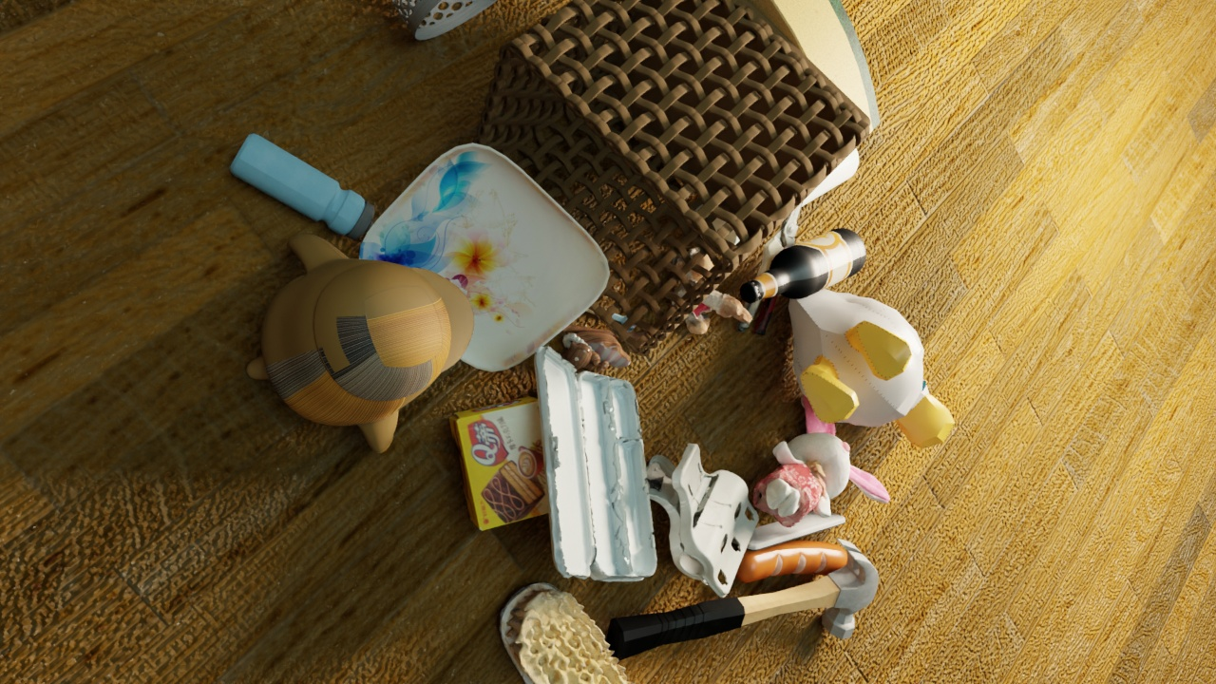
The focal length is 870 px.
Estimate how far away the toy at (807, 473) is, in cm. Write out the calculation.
Edges: (805, 420), (889, 500)
Real span across the view ≈ 13.3 cm
Apparent span = √((889 − 805)² + (500 − 420)²) = 116 px
Distance = focal length × real span / apparent span = 870 × 13.3 / 116 = 99.8 cm
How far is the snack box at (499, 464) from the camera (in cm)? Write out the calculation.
Edges: (492, 406), (516, 522)
Real span across the view ≈ 11.0 cm
Apparent span = √((516 − 492)² + (522 − 406)²) = 118 px
Distance = focal length × real span / apparent span = 870 × 11.0 / 118 = 81.1 cm
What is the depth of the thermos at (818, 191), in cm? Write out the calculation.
Edges: (734, 244), (859, 159)
Real span across the view ≈ 17.8 cm
Apparent span = √((859 − 734)² + (244 − 159)²) = 151 px
Distance = focal length × real span / apparent span = 870 × 17.8 / 151 = 102.6 cm
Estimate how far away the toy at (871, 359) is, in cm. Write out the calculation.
Edges: (789, 301), (945, 439)
Real span across the view ≈ 24.3 cm
Apparent span = √((945 − 789)² + (439 − 301)²) = 208 px
Distance = focal length × real span / apparent span = 870 × 24.3 / 208 = 101.6 cm
